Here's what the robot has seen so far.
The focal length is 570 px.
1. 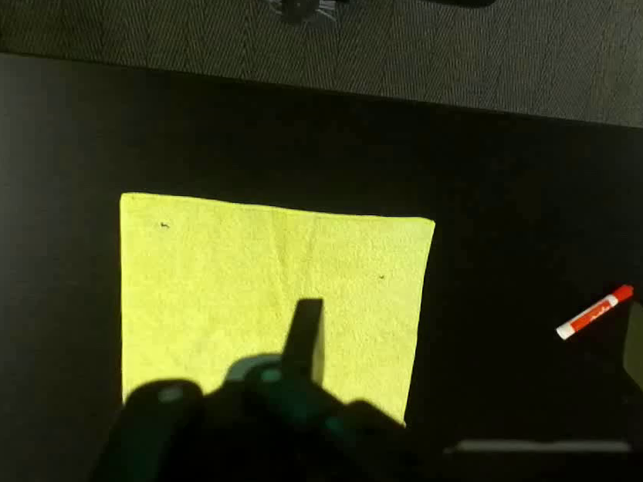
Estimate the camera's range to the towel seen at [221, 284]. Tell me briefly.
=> The towel seen at [221, 284] sits 679 millimeters from the camera.
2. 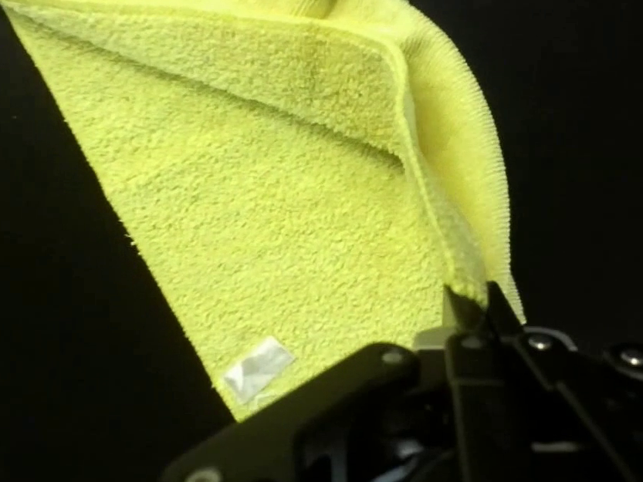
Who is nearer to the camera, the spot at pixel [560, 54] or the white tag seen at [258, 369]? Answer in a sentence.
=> Weighing the spot at pixel [560, 54] against the white tag seen at [258, 369] for camera distance, the nearer is the spot at pixel [560, 54].
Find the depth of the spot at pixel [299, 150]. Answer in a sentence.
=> From the lens, the spot at pixel [299, 150] is about 267 millimeters away.
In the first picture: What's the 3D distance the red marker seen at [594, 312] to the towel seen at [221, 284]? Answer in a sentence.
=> The red marker seen at [594, 312] and the towel seen at [221, 284] sit about 506 millimeters from each other.
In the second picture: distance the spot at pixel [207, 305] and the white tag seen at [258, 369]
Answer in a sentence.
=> The direct distance between the spot at pixel [207, 305] and the white tag seen at [258, 369] works out to 41 millimeters.
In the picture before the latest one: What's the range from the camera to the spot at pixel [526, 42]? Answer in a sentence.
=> The camera depth at the spot at pixel [526, 42] is 1377 millimeters.
